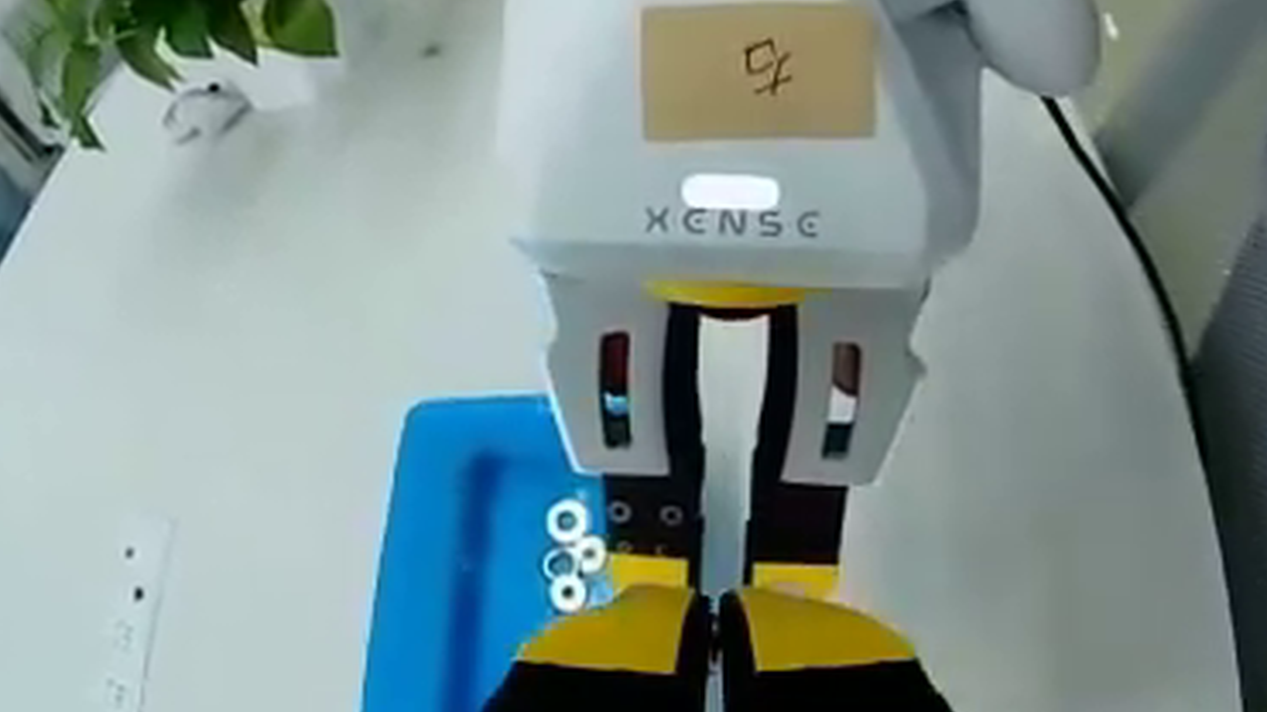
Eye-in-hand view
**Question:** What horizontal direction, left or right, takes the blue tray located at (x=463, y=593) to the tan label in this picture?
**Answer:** right

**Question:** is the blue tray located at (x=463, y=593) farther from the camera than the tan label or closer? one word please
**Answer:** farther

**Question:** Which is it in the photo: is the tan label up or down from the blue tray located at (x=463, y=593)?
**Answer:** up

